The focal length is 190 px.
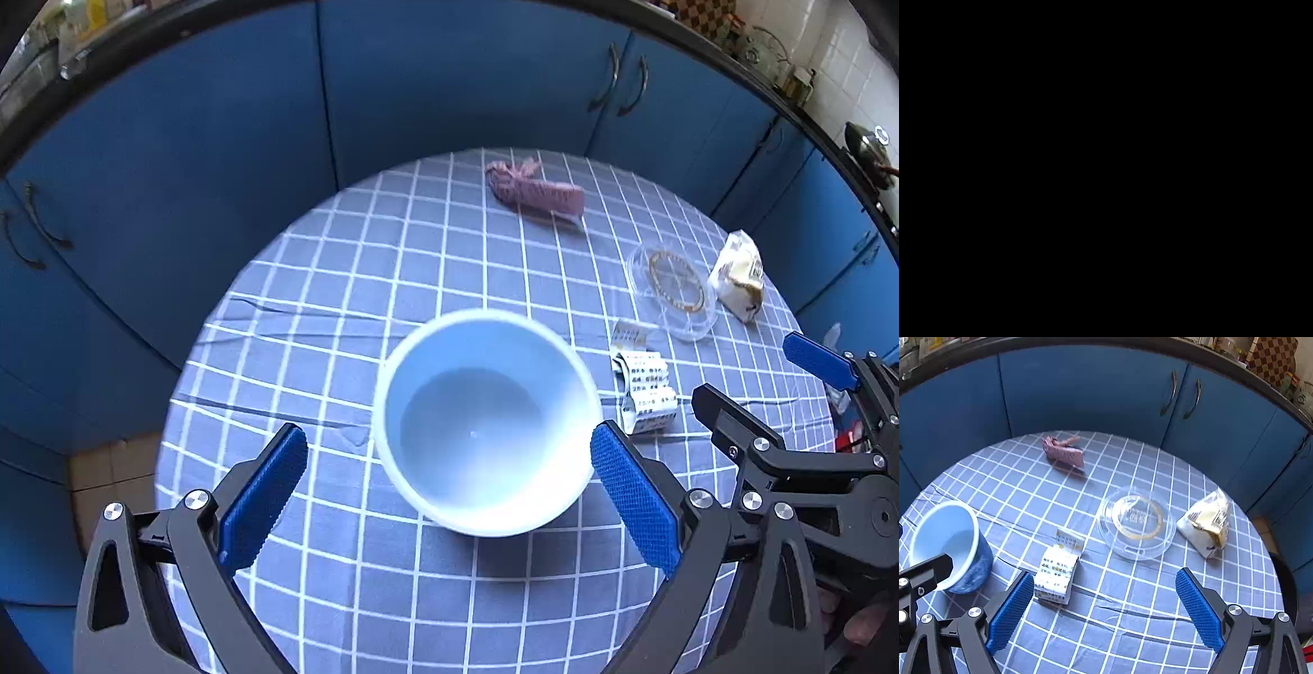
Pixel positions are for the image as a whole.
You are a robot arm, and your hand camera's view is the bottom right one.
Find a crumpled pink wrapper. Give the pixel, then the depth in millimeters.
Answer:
(1064, 453), 238 millimeters

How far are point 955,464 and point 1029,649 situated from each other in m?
0.280

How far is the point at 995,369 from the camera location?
0.827ft

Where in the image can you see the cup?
(947, 543)

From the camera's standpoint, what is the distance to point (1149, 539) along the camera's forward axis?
0.650ft

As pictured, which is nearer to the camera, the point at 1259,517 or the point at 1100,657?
the point at 1100,657

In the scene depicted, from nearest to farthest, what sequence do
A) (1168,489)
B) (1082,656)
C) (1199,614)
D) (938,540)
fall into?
(1199,614)
(1082,656)
(938,540)
(1168,489)

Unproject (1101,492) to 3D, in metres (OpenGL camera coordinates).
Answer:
(-0.005, 0.016, -0.230)

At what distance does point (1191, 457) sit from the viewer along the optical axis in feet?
1.757

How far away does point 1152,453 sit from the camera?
0.946 feet

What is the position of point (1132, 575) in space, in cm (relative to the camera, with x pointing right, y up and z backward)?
(2.5, -6.6, -17.5)

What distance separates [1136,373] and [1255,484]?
2.481 feet

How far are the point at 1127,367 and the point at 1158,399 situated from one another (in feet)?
0.347

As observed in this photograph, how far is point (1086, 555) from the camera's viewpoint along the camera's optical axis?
18.2 cm

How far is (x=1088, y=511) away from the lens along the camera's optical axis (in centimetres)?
21.2

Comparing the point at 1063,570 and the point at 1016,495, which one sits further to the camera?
the point at 1016,495

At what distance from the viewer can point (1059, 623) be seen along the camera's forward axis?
0.461ft

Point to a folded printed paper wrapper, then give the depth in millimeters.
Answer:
[1057, 575], 149 millimeters

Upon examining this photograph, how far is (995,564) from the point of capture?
0.532 ft

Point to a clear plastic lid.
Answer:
(1136, 524)

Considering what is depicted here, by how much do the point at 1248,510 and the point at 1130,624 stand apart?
1108mm
